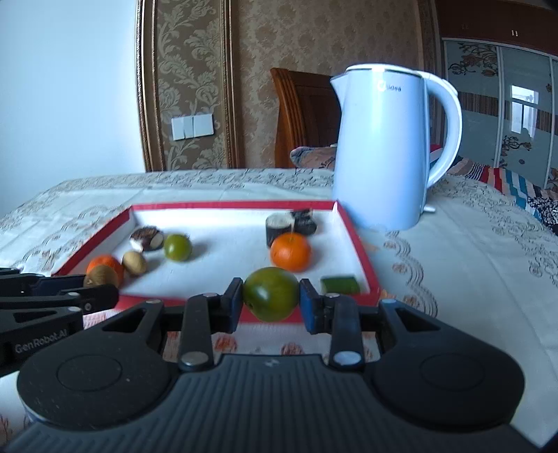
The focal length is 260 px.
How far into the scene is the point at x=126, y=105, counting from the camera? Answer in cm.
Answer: approx. 81.5 centimetres
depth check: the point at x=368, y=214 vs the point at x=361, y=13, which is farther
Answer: the point at x=361, y=13
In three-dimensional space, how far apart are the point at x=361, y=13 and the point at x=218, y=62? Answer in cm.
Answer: approx. 126.4 centimetres
